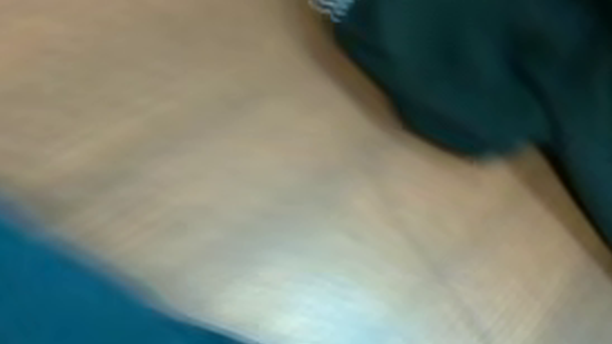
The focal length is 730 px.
> As seen in the photo, which lies farther from the camera: the spot at pixel <610, 275> or the spot at pixel <52, 23>?
spot at pixel <610, 275>
> distance from camera to the spot at pixel <371, 52>? In mm, please. Just the number.
314
> Please report the distance between the lens and the spot at pixel <36, 320>. In mm, please. Just the number.
209
> How much more distant from the viewpoint is the spot at pixel <508, 278> than the spot at pixel <61, 150>? In mm, please. Just the number.
71
> Estimate how far from the lens the spot at pixel <278, 235> is. In mm, please. Just the number.
271
> Roughly how far is the spot at pixel <610, 275> from the spot at pixel <52, 23> in the actual scene? In mm, please. Just the number.
276
> Distance of the spot at pixel <36, 320> relative to the spot at pixel <371, 52>? In mm, please. Just the number.
176
